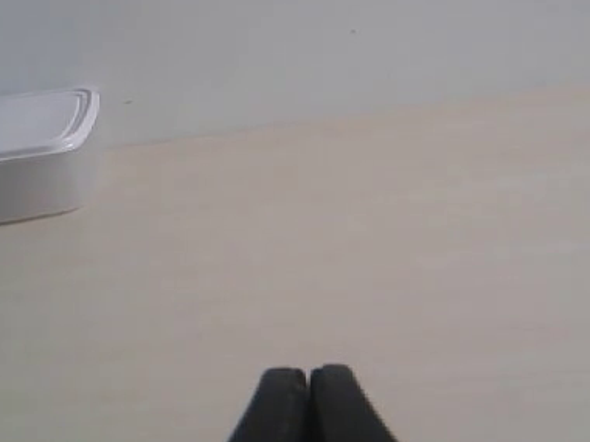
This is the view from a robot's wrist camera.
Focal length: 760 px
- Estimate the distance from the camera to pixel (534, 228). Tell me briefly.
- The depth is 51.1 centimeters.
- Okay, pixel (19, 425) versus pixel (499, 191): which one's closer to the camera? Tell me briefly.
- The nearer one is pixel (19, 425).
- What's the depth to pixel (426, 225)? Tell me briefly.
- Depth: 53.2 centimeters.
- Pixel (19, 425) is how far from pixel (499, 191)? Tell me briefly.
- They're about 35.6 centimeters apart.
- Which sits in front relative to the camera, pixel (471, 208) or pixel (204, 422)? Tell me briefly.
- That's pixel (204, 422).
- How far does the camera sit from pixel (488, 76)? Tell me briefly.
- Looks like 70.6 centimeters.
- what's the real distance pixel (426, 225) to pixel (471, 208)
Tell me briefly.
- It comes to 3.8 centimeters.
